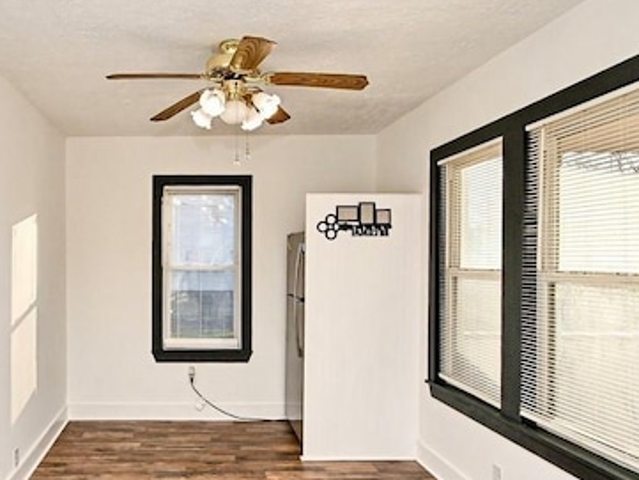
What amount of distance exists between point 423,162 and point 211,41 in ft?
7.03

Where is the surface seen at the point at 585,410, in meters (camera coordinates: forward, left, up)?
(2.90, -1.15, -0.76)

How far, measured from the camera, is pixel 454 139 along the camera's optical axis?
4.22 m

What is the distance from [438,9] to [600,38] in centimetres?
66

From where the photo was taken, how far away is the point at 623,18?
268cm

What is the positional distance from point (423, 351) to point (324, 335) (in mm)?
740

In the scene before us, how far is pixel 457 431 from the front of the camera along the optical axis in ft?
13.4

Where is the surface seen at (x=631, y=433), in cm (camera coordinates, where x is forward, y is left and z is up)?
(262, -121, -77)

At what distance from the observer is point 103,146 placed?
5.49 m

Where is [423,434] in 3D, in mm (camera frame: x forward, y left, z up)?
(4613, -747, -1433)

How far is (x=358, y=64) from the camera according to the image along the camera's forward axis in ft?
11.9

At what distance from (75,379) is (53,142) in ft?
7.07

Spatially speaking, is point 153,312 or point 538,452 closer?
point 538,452

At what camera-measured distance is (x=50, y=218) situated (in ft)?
15.5

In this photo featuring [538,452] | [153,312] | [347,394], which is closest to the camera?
[538,452]

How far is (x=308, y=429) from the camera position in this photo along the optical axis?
15.0 feet

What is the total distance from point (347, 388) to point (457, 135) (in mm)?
1955

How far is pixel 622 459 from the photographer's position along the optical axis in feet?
8.68

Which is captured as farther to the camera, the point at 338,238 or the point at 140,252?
the point at 140,252

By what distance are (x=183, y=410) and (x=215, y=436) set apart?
61cm

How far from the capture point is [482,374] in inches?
153

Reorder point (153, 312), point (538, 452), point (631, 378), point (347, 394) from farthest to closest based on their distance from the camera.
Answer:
point (153, 312)
point (347, 394)
point (538, 452)
point (631, 378)

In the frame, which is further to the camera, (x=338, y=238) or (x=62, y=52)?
(x=338, y=238)
